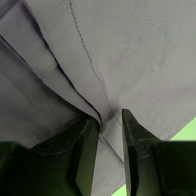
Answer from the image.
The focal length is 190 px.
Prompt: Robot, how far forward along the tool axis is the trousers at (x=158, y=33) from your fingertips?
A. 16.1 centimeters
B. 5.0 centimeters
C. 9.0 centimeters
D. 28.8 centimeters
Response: B

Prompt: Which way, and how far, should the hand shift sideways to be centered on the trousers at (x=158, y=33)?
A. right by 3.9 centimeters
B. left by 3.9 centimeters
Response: A

